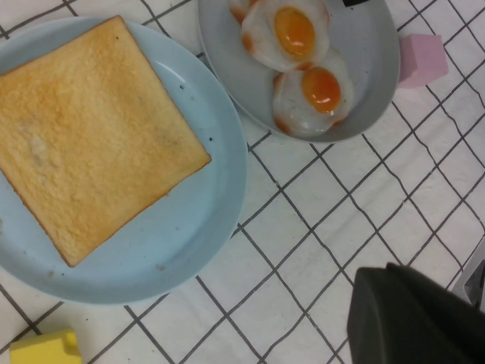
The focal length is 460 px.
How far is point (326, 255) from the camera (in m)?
0.355
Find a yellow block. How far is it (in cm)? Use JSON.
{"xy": [50, 348], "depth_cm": 23.9}
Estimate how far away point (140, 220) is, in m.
0.305
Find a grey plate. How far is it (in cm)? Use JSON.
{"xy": [364, 39], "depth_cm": 41.4}
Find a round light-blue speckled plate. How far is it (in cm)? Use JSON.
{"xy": [157, 252], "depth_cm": 30.6}
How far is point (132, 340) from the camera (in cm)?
28.8
